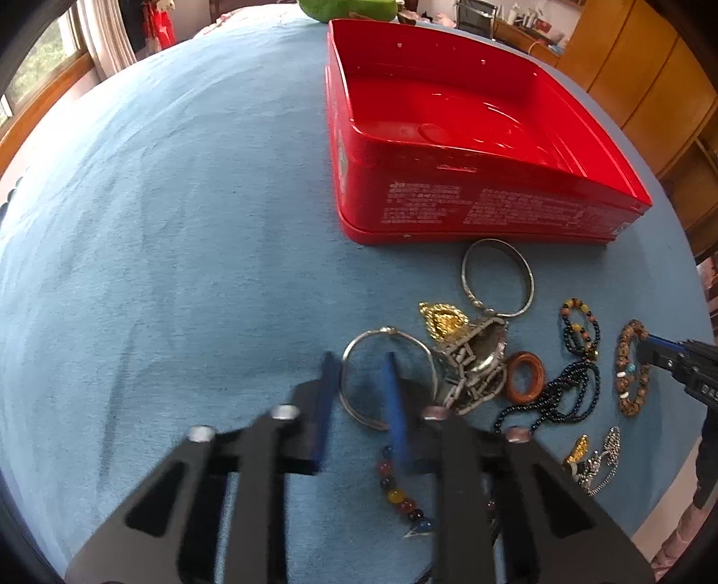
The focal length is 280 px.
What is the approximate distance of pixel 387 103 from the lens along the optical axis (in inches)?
8.21

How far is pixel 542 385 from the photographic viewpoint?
0.420 feet

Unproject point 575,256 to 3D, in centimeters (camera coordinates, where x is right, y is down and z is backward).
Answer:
(17.1, -3.1, -17.0)

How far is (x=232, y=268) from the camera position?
139 mm

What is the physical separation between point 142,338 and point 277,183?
126 mm

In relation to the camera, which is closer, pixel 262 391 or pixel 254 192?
pixel 262 391

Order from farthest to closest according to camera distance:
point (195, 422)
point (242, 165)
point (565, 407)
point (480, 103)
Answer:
point (480, 103) > point (242, 165) > point (565, 407) > point (195, 422)

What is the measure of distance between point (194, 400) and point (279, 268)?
0.273 ft

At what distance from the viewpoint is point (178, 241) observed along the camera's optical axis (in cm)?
14.1

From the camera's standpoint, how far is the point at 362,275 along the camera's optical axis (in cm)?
14.5

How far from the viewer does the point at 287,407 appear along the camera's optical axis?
0.248ft

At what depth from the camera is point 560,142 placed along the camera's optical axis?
0.208 m

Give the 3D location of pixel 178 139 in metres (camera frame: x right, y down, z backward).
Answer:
(-0.161, -0.137, -0.175)

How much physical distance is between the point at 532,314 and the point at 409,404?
0.381 ft

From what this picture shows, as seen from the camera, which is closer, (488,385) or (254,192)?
(488,385)

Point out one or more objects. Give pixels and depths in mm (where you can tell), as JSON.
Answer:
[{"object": "black bead necklace", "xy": [557, 395]}, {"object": "wooden ring", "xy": [525, 376]}, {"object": "gold pendant", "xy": [442, 321], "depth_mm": 138}, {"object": "soft blue cloth", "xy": [179, 269], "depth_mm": 135}, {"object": "wooden cabinet", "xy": [637, 76]}, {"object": "silver bangle", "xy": [385, 377]}]

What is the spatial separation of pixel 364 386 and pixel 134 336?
0.439 feet

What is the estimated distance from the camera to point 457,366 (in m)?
0.122
